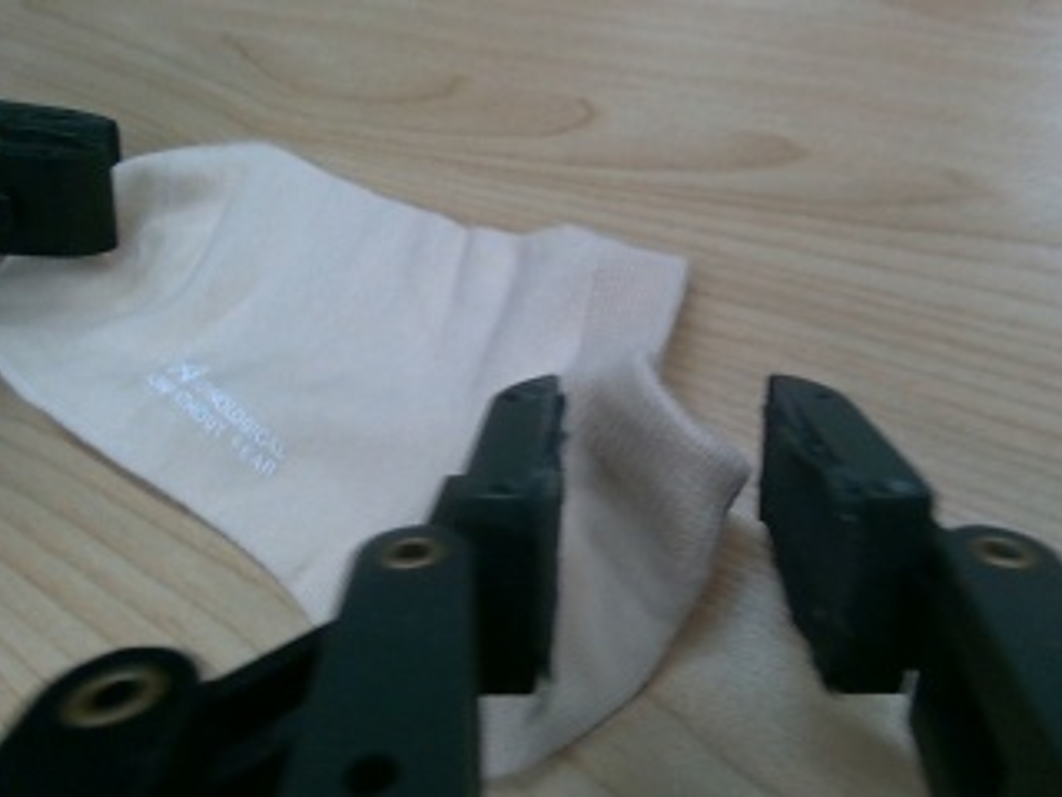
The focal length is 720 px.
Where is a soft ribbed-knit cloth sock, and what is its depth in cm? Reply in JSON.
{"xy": [277, 353], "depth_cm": 15.7}
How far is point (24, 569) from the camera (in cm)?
14.5
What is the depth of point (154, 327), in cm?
17.1
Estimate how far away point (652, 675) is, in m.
0.108
